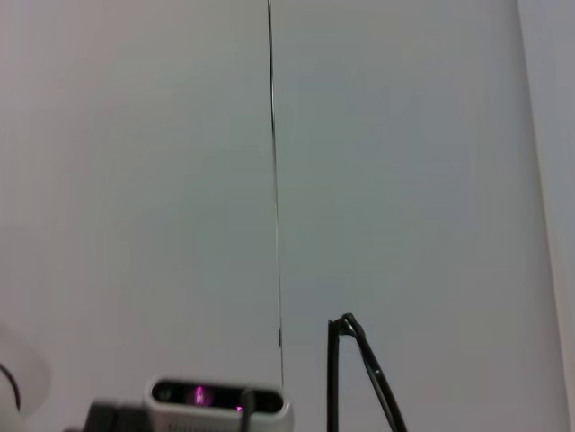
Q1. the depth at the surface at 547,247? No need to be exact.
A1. 65 cm

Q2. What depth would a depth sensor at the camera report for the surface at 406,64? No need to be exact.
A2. 68 cm

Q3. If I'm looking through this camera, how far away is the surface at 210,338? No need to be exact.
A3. 62 cm

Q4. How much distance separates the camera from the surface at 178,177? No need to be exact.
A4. 65 cm

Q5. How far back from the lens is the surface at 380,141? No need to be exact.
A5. 66 cm

